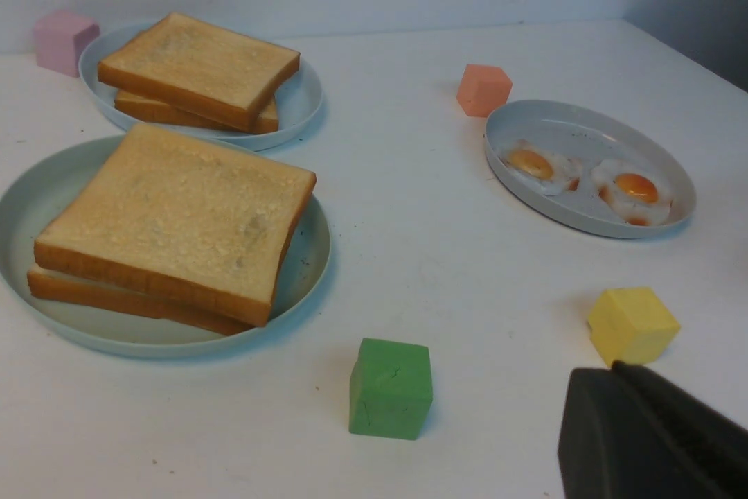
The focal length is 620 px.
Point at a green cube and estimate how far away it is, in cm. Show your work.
Pixel: (389, 389)
Edge pixels: (386, 437), (397, 342)
Size in the image = sqrt((397 - 386)**2 + (437 - 342)**2) = 96 px
Real size ~ 4.7 cm
Depth = focal length * real size / size in the image = 620 * 4.7 / 96 = 30.4 cm
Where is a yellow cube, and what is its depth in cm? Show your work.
Pixel: (632, 324)
Edge pixels: (602, 293), (655, 359)
Size in the image = sqrt((655 - 602)**2 + (359 - 293)**2) = 85 px
Real size ~ 5.0 cm
Depth = focal length * real size / size in the image = 620 * 5.0 / 85 = 36.5 cm
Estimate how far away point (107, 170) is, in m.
0.34
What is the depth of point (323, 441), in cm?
29.9
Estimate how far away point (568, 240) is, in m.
0.47
